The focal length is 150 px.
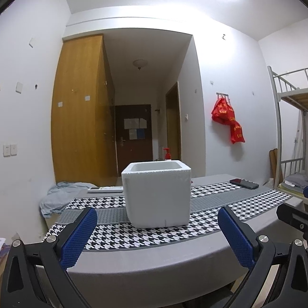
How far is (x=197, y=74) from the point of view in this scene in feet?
5.525

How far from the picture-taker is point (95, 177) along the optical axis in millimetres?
1580

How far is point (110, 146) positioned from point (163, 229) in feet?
8.717

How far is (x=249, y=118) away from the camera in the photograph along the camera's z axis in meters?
1.779

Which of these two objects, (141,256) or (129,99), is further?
(129,99)

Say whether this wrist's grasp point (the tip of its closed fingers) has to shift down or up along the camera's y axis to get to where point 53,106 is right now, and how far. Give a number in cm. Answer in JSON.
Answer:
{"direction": "up", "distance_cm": 64.6}

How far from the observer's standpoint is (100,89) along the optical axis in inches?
68.69

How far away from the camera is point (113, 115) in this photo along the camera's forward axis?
11.404 ft

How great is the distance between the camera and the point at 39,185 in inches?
43.80

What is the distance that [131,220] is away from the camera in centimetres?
36.0

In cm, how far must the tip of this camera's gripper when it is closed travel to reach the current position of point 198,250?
23.0

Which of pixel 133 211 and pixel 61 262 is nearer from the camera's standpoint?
pixel 61 262

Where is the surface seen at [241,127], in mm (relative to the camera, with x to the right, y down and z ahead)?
(1136, -369, 1646)

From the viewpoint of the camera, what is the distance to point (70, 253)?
0.060 m

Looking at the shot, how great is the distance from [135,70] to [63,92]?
1951 mm

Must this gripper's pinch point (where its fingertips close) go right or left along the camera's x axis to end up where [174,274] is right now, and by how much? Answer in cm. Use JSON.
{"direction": "right", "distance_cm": 3.9}

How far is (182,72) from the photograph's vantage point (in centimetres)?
215.8

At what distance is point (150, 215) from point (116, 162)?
383.0 cm

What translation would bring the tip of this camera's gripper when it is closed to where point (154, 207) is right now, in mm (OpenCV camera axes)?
(-1, 91, 229)

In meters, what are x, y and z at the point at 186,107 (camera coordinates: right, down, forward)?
(0.493, -0.728, 2.154)

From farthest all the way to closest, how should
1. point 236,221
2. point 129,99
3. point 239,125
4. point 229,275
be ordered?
point 129,99
point 239,125
point 229,275
point 236,221

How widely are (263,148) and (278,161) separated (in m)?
0.812

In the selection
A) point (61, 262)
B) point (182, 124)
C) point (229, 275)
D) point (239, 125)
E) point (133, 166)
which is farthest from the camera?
point (182, 124)

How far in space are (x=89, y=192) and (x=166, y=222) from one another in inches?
18.73

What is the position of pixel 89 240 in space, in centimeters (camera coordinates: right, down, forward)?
(-16.7, 21.9, 29.9)

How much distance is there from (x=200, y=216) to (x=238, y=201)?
19.4 centimetres

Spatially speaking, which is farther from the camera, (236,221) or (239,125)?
(239,125)
